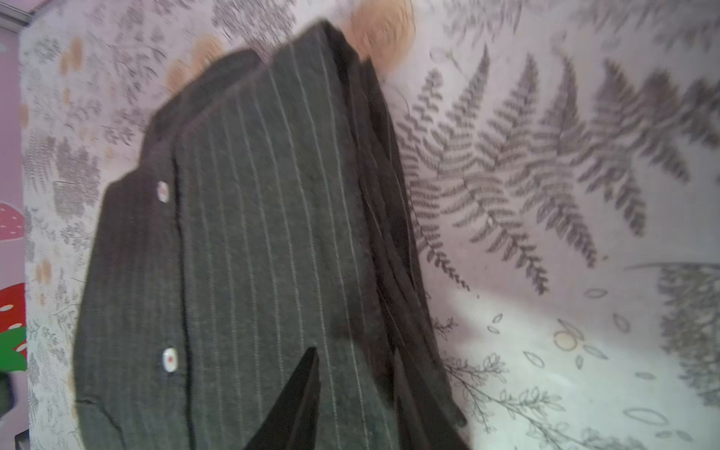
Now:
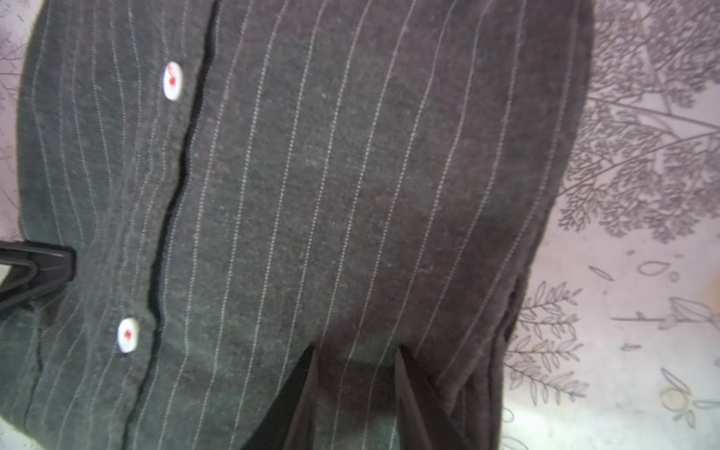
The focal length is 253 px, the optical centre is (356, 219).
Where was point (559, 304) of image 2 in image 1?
out of view
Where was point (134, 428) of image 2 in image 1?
out of view
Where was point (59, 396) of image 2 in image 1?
out of view
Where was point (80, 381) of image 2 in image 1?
out of view
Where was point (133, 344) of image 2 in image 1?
out of view
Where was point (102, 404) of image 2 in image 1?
out of view
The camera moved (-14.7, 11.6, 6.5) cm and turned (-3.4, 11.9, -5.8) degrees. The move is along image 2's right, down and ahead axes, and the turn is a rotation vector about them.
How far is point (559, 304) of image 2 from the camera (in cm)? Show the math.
Same point in image 1: out of view, so can't triangulate
Estimated depth ≈ 9.8 cm
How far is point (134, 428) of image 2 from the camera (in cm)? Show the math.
Same point in image 1: out of view, so can't triangulate
Estimated depth ≈ 10.7 cm
